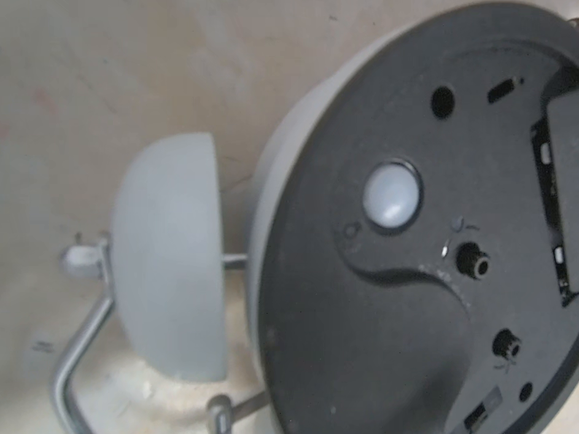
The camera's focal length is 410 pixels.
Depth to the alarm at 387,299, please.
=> approximately 7.5 cm
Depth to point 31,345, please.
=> approximately 11.4 cm
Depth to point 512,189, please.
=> approximately 8.4 cm
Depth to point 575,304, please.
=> approximately 9.9 cm
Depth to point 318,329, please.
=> approximately 7.1 cm
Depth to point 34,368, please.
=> approximately 11.6 cm
